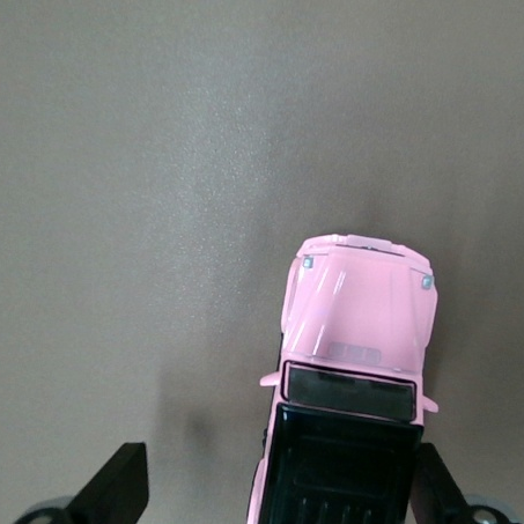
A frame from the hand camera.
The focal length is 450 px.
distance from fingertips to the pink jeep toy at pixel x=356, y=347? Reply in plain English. Distance from the claw tips to the pink jeep toy at pixel x=356, y=347 is estimated at 0.053 metres.
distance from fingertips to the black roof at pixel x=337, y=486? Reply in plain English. Distance from the claw tips to the black roof at pixel x=337, y=486 is estimated at 0.040 metres.
